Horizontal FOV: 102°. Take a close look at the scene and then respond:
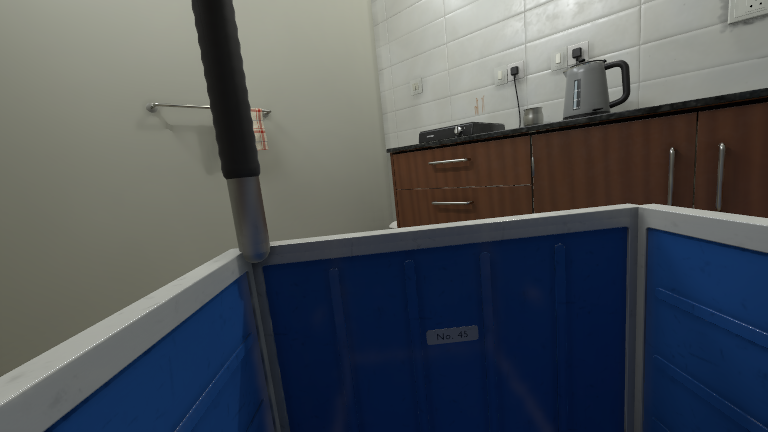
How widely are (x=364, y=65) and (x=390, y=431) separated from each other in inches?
87.21

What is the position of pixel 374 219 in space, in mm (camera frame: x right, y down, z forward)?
(-69, 26, 2285)

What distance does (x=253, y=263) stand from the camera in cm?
34.8

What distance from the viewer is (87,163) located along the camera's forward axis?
3.880ft

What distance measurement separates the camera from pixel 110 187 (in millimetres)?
1232

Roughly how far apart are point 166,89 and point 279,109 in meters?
0.524

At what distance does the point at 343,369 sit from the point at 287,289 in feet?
0.383

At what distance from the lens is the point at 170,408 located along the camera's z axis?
20.7 cm

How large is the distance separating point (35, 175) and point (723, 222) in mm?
1717

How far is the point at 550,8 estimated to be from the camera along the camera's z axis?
147.2 cm

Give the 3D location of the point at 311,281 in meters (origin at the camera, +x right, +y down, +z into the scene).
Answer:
(-0.083, 0.075, 0.356)

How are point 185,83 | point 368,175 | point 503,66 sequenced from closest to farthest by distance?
point 185,83, point 503,66, point 368,175

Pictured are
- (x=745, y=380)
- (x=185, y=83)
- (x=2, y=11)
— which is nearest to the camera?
(x=745, y=380)

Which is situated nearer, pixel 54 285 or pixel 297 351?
pixel 297 351

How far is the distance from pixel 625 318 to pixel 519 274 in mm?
143

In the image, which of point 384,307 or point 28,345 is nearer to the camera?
point 384,307

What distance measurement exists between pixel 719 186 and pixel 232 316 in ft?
3.597

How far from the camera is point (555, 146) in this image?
1040 mm

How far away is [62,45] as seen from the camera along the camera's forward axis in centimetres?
112.6

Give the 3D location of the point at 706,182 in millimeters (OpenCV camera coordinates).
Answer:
(840, -87, 815)

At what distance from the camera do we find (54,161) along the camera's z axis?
1121 millimetres

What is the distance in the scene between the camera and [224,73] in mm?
299

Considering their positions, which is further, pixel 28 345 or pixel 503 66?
pixel 503 66
